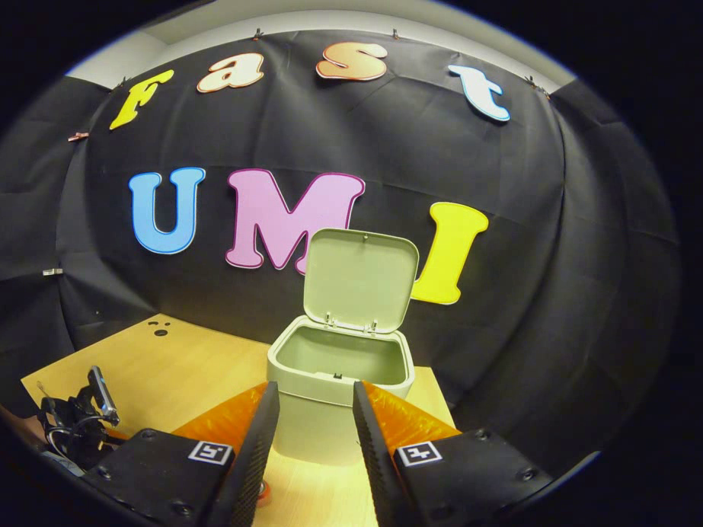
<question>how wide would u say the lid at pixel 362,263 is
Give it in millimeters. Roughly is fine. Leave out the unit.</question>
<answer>190</answer>
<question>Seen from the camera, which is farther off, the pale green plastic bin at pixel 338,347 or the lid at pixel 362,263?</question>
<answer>pale green plastic bin</answer>
